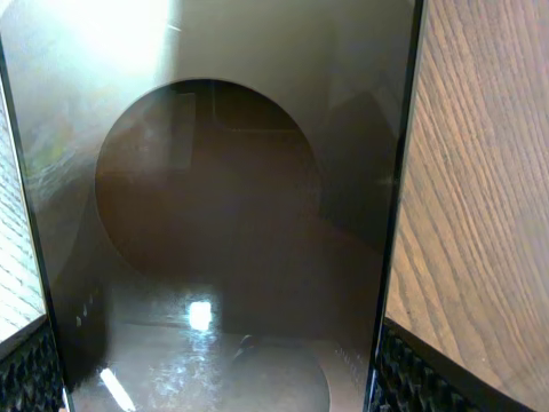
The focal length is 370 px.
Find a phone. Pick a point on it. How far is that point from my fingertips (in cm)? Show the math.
Where the fingertips would meet: pixel (220, 338), depth ≈ 9.5 cm
Phone: pixel (211, 112), depth ≈ 7.5 cm
Ahead = object depth - fingertip depth = 7.5 - 9.5 = -2.0 cm
Right of the fingertips ≈ -0.2 cm
Down from the fingertips ≈ -5.3 cm
Distance = sqrt(ahead^2 + right^2 + down^2) = sqrt((-2.0)^2 + (-0.2)^2 + (-5.3)^2) = 5.7 cm
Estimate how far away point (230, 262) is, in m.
0.084
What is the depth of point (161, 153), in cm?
7.8
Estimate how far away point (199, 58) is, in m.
0.073
